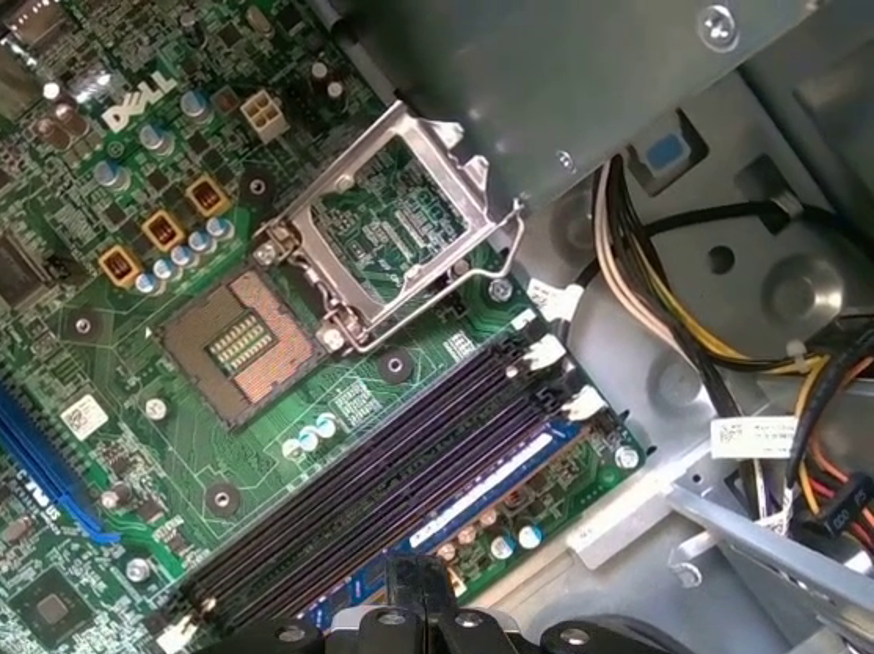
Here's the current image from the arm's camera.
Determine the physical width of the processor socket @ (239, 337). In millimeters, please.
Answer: Width-wise, the processor socket @ (239, 337) comes in at 41 millimeters.
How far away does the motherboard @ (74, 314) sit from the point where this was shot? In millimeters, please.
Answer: In this image, the depth of the motherboard @ (74, 314) is roughly 209 millimeters.
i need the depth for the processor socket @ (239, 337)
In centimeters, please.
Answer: The depth of the processor socket @ (239, 337) is 21.0 centimeters.
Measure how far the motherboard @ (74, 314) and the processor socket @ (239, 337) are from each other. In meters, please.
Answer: The distance from the motherboard @ (74, 314) to the processor socket @ (239, 337) is 0.057 meters.
